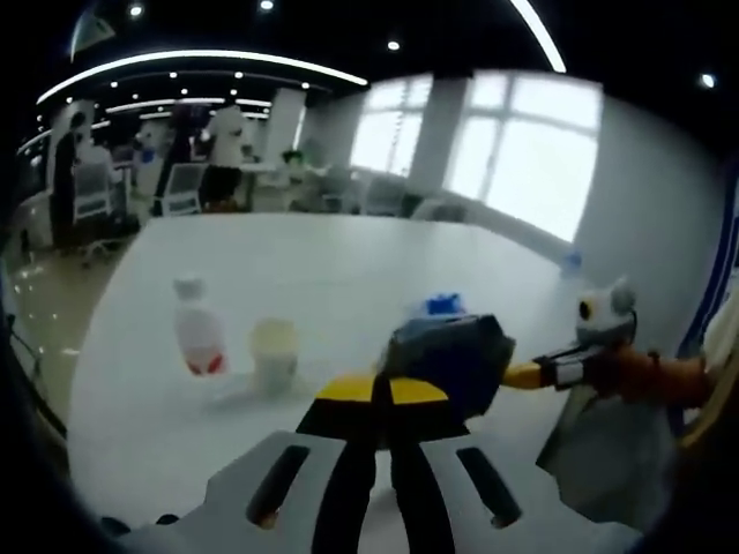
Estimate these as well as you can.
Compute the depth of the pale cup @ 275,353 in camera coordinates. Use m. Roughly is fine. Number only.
0.25
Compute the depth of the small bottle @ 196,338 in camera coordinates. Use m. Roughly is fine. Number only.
0.18
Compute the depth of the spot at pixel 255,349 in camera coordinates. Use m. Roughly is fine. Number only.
0.25
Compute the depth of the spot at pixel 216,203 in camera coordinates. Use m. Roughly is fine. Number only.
2.14
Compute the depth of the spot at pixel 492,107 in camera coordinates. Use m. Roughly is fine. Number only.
2.14
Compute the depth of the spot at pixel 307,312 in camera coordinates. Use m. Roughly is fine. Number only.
0.45
